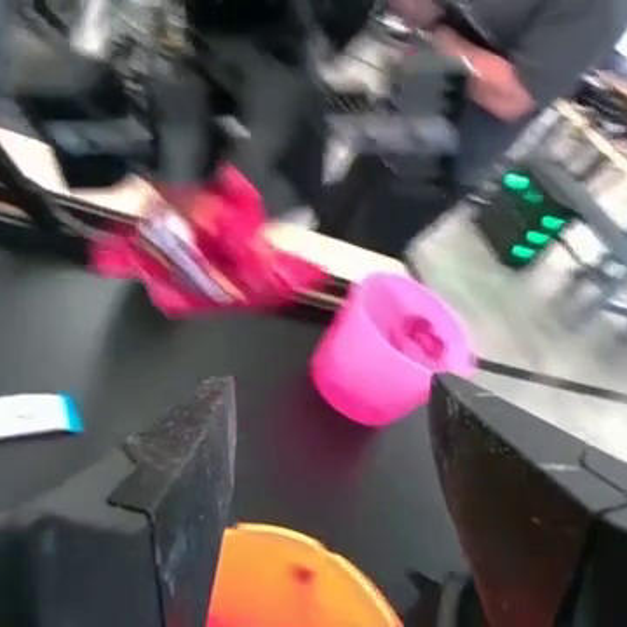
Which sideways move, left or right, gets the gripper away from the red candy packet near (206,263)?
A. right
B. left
A. right
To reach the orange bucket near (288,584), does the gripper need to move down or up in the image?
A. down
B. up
A. down
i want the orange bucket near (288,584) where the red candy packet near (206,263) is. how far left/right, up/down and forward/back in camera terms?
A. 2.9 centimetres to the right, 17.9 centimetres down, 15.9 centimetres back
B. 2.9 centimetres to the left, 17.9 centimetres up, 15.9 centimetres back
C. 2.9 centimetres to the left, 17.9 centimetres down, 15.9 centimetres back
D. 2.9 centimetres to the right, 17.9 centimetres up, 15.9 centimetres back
B. 2.9 centimetres to the left, 17.9 centimetres up, 15.9 centimetres back
